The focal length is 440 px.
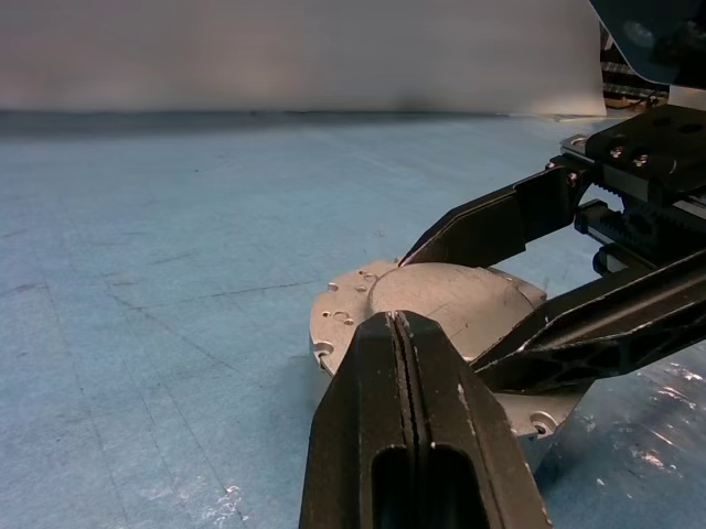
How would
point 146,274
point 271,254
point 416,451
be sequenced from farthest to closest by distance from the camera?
point 271,254
point 146,274
point 416,451

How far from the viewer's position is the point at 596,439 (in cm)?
16.9

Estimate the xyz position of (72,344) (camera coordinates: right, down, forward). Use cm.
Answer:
(-11.6, 3.1, 17.8)

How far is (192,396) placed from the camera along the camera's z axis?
0.532ft

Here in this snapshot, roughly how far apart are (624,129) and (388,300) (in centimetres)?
9.8

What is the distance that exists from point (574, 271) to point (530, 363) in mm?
214

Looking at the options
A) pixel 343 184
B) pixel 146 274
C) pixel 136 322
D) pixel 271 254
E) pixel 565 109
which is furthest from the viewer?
pixel 565 109

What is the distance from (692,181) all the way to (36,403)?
22.0 centimetres

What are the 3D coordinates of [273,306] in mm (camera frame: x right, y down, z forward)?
(-40, 18, 217)

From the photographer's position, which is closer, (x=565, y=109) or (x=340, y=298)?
(x=340, y=298)

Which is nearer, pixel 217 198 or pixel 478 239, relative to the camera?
pixel 478 239

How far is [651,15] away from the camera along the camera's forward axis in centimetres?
9.9

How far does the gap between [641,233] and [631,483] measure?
3.55 inches

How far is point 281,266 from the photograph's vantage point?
25.2cm

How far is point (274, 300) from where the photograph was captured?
222 mm

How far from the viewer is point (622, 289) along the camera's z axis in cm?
10.8

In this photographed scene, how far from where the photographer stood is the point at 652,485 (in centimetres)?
15.4

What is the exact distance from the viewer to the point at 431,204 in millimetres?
370

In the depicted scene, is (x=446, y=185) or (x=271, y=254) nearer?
(x=271, y=254)

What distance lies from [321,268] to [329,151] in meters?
0.253

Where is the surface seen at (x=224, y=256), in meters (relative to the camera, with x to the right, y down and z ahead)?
(-0.075, -0.008, 0.254)

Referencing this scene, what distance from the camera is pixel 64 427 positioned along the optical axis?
144mm

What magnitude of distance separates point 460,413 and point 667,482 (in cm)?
14.5
